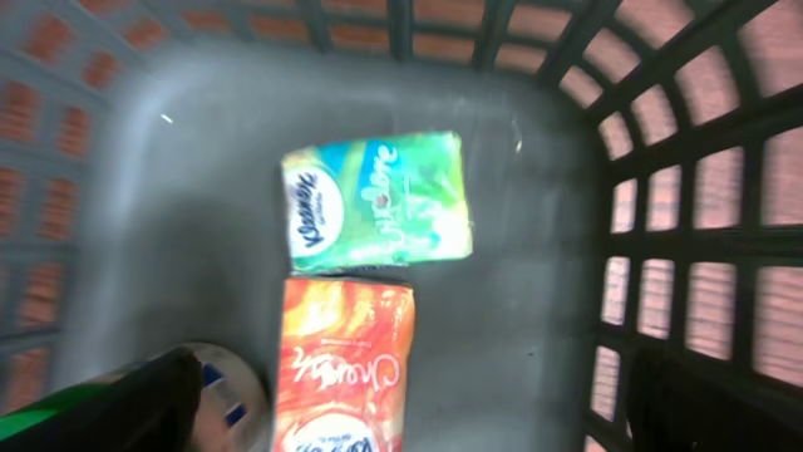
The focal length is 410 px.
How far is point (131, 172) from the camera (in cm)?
19.5
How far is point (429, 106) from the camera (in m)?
0.193
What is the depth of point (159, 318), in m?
0.194
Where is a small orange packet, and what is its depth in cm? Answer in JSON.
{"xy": [346, 318], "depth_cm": 16.6}
